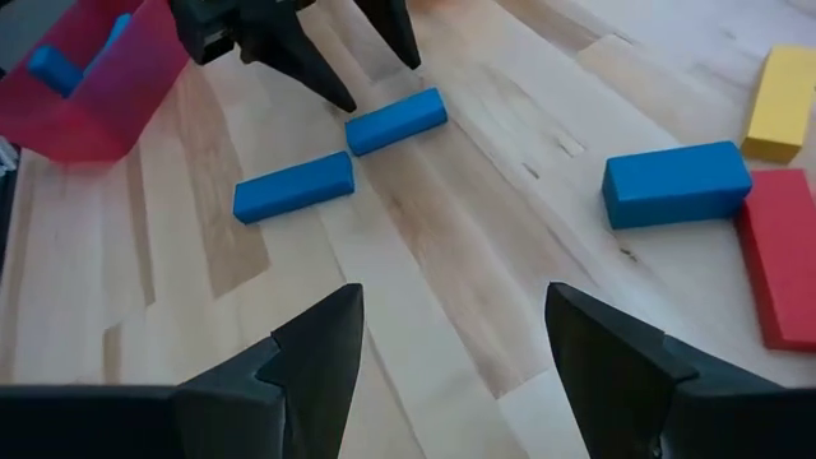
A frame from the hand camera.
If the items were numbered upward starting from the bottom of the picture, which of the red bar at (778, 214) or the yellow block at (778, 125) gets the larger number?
The yellow block
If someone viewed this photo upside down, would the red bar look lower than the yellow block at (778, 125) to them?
No
